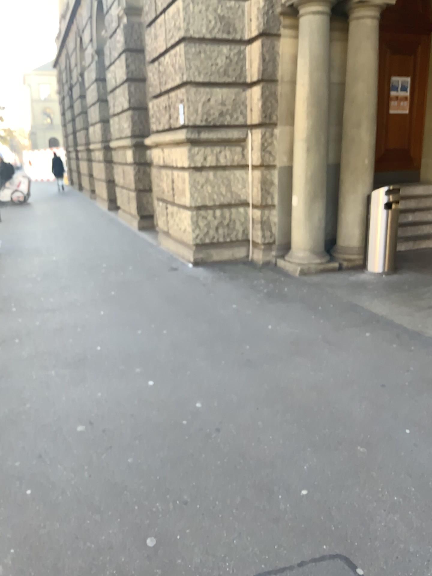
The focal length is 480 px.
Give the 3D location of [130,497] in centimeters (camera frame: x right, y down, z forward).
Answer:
(-38, 98, 220)

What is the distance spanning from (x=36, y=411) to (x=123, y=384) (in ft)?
1.91

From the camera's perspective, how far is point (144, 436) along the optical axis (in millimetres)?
2668

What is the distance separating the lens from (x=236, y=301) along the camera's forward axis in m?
4.89

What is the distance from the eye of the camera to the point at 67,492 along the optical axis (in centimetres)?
223

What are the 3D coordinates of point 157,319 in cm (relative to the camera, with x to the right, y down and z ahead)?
(-53, 35, 444)

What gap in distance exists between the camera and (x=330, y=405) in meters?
2.96

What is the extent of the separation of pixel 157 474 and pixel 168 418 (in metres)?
0.52

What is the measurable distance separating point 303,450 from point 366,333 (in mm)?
1759

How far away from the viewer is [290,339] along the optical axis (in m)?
3.97

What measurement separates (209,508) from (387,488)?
833 mm

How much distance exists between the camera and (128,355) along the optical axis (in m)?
3.72

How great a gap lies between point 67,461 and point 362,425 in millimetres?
1611

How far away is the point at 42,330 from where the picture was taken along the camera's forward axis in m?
4.24

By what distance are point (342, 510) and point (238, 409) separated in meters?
0.95

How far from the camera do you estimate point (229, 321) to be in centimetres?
437

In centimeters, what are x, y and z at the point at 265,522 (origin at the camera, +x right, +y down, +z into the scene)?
(21, 102, 205)

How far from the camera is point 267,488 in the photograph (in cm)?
225
